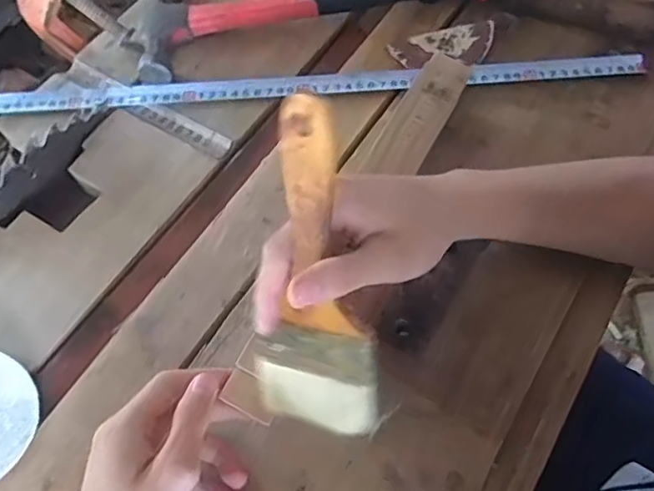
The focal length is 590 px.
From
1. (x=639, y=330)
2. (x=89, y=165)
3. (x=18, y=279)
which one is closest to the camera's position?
(x=18, y=279)

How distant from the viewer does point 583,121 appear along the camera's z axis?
482 millimetres

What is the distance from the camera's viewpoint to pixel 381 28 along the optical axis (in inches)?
21.11

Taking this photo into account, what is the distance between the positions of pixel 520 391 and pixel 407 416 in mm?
79

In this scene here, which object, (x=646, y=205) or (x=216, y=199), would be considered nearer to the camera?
(x=646, y=205)

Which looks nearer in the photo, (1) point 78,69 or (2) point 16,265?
(2) point 16,265

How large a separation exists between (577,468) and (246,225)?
0.35 metres

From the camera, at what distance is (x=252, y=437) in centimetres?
37.9

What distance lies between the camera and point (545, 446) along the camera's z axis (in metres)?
0.39

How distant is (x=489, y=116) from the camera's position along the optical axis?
0.49 metres

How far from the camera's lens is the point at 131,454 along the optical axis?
31.6 cm

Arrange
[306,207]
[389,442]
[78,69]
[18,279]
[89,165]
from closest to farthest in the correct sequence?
[306,207] → [389,442] → [18,279] → [89,165] → [78,69]

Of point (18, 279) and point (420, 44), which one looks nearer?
point (18, 279)

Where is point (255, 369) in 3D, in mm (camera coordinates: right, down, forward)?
(-43, 74, 360)

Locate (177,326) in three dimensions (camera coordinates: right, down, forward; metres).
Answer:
(-0.106, 0.058, 0.428)

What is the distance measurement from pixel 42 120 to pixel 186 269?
0.21 m

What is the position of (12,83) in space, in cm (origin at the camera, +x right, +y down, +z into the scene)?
(-36.3, -18.8, 71.3)

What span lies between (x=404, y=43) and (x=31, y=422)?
1.372 ft

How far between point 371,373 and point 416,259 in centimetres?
6.8

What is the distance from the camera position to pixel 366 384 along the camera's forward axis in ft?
1.07

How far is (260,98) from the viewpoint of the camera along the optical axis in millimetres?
520

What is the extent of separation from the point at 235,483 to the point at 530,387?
0.20 m

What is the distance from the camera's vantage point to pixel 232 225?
464 mm
